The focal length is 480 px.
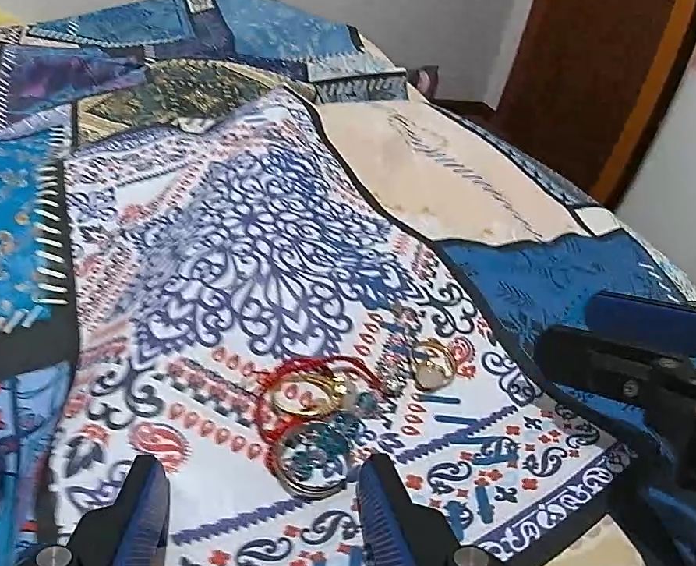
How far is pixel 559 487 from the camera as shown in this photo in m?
0.121

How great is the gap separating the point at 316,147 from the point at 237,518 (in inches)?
8.13

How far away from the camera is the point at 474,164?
0.340 meters

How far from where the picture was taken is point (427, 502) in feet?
0.393

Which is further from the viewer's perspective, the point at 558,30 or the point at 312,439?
the point at 558,30

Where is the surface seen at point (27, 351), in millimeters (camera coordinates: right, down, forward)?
(-137, 26, 171)

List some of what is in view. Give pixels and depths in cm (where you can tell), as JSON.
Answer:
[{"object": "ring", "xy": [431, 367]}, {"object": "bedspread", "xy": [240, 235], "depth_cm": 18.1}]

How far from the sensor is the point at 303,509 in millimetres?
116

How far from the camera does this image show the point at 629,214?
3.747 feet

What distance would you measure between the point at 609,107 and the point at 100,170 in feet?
6.036

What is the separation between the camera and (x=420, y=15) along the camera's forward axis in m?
1.698

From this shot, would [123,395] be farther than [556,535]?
Yes

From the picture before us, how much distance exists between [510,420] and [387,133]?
24.6cm

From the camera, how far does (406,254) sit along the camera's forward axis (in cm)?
20.4

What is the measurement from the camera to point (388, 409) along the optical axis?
148mm

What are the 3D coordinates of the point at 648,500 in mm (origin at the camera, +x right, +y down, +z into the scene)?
(93, 59, 111)

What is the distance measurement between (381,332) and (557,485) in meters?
0.080

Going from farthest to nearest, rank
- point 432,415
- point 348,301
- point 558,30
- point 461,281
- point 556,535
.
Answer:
point 558,30 > point 461,281 > point 348,301 > point 432,415 > point 556,535
